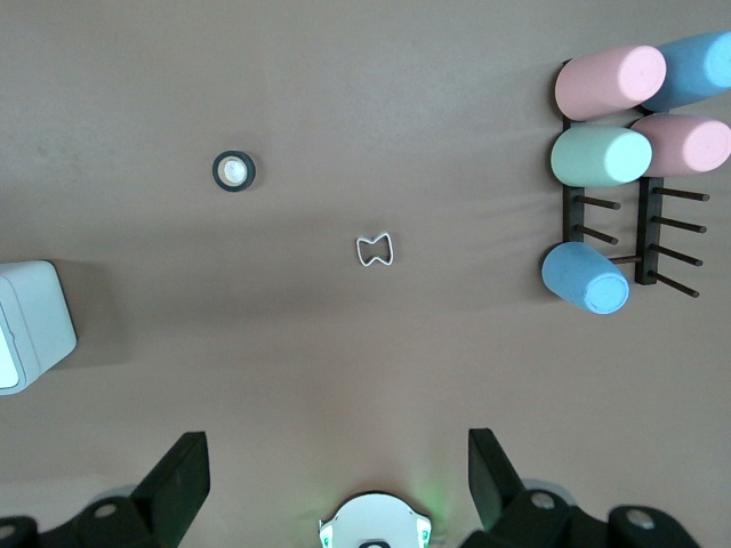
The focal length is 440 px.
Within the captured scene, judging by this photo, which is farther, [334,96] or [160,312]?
[160,312]

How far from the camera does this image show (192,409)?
693mm

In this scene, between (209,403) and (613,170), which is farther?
(209,403)

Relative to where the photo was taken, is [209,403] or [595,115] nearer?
[595,115]

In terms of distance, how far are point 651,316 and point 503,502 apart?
666 millimetres

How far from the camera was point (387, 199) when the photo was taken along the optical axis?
23.66 inches

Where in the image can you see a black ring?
(234, 172)

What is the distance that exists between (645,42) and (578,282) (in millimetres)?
313

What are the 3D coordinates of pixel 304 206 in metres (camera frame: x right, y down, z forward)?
(-0.087, -0.095, 0.604)

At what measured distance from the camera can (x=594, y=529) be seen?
0.10 metres

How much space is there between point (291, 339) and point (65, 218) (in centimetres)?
35.5

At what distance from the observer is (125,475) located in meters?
0.73

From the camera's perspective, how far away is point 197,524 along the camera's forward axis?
76.0cm

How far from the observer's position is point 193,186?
59.5cm

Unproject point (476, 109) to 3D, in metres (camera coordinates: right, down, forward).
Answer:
(0.140, -0.215, 0.567)

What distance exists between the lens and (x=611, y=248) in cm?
62.2

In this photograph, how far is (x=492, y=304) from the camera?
25.43 inches

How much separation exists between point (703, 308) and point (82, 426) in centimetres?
97.5
